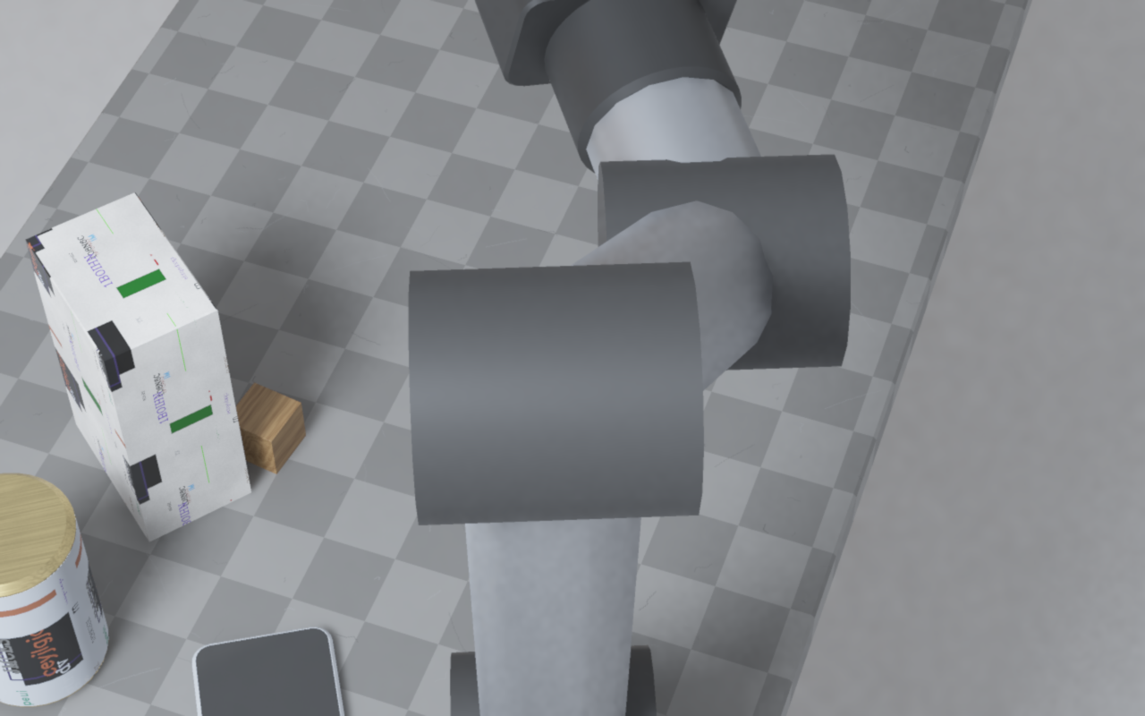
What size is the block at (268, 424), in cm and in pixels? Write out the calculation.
Physical span ≈ 4.2 cm
Edges: (251, 463), (282, 394)
Span in the image = √((282 - 251)² + (463 - 394)²) = 76 px
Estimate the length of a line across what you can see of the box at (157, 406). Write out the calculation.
Physical span ≈ 18.2 cm
Edges: (102, 207), (189, 522)
Span in the image = √((189 - 102)² + (522 - 207)²) = 327 px
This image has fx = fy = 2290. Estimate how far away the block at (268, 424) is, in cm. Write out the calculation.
Distance = focal length × physical span / span in the image = 2290 × 4.2 / 76 = 126.6 cm
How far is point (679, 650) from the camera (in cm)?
119.8
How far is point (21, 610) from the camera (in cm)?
110.6
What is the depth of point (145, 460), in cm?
119.0
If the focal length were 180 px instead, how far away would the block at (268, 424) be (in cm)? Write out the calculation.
Distance = focal length × physical span / span in the image = 180 × 4.2 / 76 = 9.9 cm
